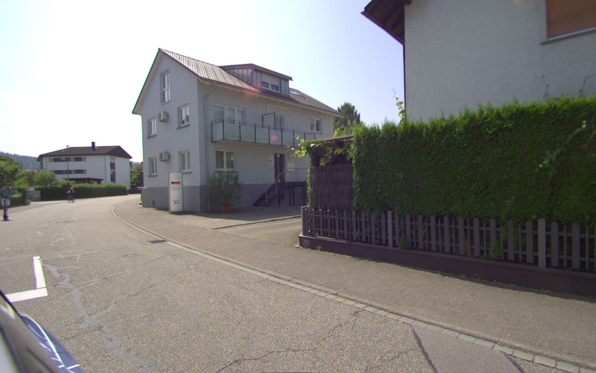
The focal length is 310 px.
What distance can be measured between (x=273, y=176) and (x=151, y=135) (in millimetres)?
9611

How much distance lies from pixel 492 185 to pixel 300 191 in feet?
63.5

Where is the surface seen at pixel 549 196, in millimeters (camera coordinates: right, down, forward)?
(3485, 141, 4206)

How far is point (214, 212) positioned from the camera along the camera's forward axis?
1818cm

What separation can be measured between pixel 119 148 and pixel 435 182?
85340 millimetres

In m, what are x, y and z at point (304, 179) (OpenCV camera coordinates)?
(0.84, -0.42, 24.17)

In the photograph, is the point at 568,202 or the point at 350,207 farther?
the point at 350,207

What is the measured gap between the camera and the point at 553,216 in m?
4.19

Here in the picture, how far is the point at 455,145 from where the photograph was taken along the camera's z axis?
501 centimetres

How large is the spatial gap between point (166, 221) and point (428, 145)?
1279 centimetres

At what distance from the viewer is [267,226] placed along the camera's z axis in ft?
39.1

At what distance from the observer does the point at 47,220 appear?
16.7 meters

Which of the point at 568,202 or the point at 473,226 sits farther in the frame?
the point at 473,226

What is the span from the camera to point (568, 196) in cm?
411

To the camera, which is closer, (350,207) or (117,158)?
(350,207)

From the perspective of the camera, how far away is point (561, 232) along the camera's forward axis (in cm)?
415

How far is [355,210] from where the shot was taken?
652cm

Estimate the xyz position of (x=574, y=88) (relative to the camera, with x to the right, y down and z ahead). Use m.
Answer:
(6.33, -2.12, 6.98)

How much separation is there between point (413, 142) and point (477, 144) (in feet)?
3.26

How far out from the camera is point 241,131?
19817 millimetres

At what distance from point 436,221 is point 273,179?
16976 mm

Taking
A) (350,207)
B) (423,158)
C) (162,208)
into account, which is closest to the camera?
(423,158)

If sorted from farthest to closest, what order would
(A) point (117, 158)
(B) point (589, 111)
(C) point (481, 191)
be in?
(A) point (117, 158), (C) point (481, 191), (B) point (589, 111)
